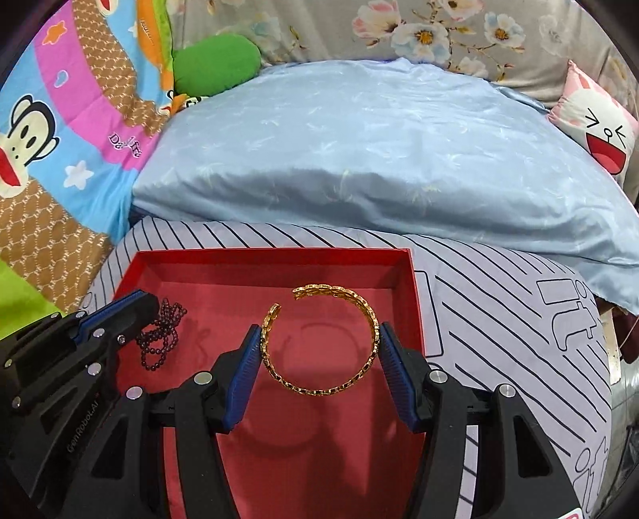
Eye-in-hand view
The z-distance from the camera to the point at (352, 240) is 23.1 centimeters.
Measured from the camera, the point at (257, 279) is 20.0 centimeters away.
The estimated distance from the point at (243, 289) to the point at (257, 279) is 1.8 centimeters.
